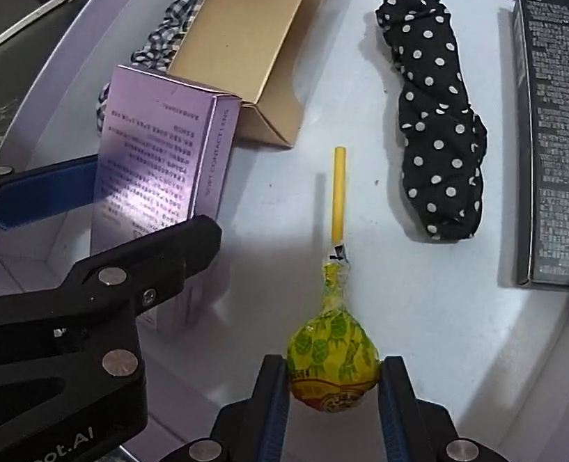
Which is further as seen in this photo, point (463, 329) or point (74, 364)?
point (463, 329)

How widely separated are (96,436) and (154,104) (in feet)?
0.329

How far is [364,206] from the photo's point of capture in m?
0.153

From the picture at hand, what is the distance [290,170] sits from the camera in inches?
6.47

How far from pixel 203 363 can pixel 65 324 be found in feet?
0.285

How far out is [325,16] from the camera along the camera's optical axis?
151mm

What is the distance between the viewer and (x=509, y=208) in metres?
0.136

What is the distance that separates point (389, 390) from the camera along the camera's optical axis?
3.78 inches

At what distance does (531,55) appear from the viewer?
0.126 m

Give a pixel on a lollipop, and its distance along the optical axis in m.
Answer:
(332, 357), 0.107 m

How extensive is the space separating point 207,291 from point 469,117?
11.4 cm

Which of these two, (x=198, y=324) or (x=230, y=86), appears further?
(x=198, y=324)

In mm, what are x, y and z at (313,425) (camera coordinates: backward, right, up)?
(-144, 9, -70)

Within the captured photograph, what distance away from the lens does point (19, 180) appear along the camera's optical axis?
0.413ft

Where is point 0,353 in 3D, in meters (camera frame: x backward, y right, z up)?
(-0.075, -0.062, -0.025)

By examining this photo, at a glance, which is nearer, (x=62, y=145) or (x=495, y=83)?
(x=495, y=83)

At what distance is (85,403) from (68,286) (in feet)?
0.110

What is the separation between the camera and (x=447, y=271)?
139 millimetres
